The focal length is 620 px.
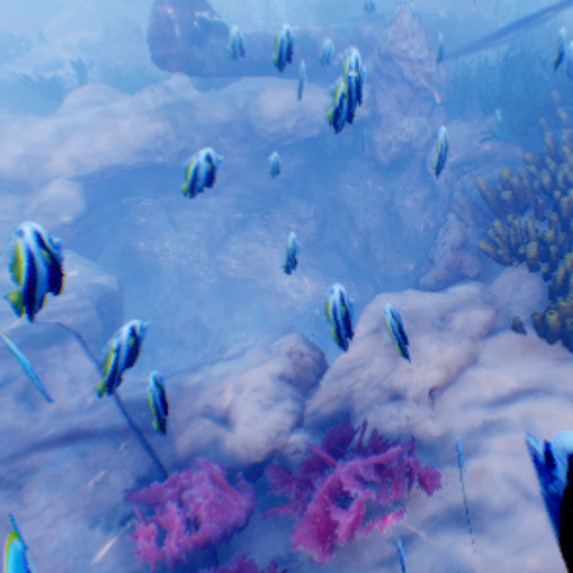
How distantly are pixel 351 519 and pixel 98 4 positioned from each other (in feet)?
92.0

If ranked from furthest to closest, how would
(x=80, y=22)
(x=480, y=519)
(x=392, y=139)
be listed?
1. (x=80, y=22)
2. (x=392, y=139)
3. (x=480, y=519)

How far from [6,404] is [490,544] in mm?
5386

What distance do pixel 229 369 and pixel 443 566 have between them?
12.4 feet

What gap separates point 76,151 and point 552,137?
1104 cm

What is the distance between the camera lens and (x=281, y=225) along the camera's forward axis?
631 inches

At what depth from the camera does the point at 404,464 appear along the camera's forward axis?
6.01 meters

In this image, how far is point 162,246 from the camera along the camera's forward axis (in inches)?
677

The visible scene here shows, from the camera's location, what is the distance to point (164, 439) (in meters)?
7.84

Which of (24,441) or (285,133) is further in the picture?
(285,133)

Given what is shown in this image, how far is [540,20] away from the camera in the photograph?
14122mm

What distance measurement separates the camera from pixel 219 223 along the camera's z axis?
17310 mm

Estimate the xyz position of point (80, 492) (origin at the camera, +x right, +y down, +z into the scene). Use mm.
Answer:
(-1922, 1997, 6812)

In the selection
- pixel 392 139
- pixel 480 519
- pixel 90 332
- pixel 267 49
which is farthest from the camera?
pixel 267 49

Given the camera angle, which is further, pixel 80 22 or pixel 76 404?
pixel 80 22

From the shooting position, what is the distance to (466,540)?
5.40m

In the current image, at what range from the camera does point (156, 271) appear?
681 inches

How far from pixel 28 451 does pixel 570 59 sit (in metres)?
9.03

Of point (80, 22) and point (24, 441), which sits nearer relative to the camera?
point (24, 441)

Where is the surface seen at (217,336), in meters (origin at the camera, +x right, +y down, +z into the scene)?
(-1.60, 1.23, 16.90)

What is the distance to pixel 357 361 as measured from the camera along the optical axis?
7323mm

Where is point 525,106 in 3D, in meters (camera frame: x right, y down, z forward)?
(4.96, -3.74, 12.02)

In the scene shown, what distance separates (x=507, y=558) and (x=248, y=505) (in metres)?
2.52
